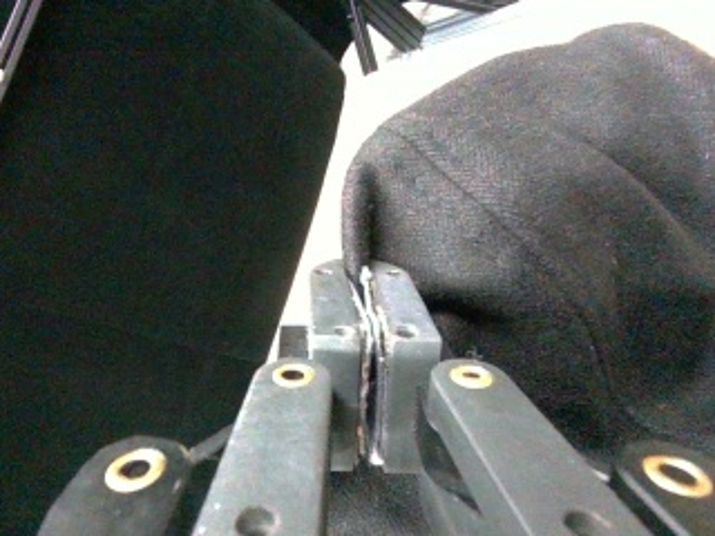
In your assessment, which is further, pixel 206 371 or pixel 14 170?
pixel 206 371

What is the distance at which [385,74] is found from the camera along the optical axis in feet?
2.421

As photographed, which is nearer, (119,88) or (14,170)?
(14,170)

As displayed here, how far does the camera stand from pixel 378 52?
1686 millimetres

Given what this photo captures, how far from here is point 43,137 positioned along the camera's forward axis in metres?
0.976

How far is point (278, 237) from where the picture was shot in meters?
1.435

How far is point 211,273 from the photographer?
1.289 m

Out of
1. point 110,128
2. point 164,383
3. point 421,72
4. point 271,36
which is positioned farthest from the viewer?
point 271,36

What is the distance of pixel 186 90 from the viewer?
1.195 m

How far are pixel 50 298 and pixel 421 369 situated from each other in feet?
3.822

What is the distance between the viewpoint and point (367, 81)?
2.492 ft

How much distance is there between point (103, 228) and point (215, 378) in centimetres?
51.3

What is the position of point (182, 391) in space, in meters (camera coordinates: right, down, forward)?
(-0.473, 0.334, 1.265)

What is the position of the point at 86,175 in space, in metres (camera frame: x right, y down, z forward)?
(-0.616, -0.211, 1.043)

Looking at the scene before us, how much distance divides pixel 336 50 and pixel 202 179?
743 mm

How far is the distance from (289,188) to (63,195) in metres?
0.628

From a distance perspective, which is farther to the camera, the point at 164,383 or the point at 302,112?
the point at 302,112

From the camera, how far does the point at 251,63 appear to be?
4.352 feet

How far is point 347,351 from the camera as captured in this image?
0.275ft

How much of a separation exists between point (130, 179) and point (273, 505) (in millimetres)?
1217

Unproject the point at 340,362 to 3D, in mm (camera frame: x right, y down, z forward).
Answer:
(-3, 16, 84)

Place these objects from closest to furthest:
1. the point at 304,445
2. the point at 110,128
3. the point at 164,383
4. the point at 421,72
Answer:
the point at 304,445, the point at 421,72, the point at 110,128, the point at 164,383

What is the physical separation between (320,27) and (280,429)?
1.748 m
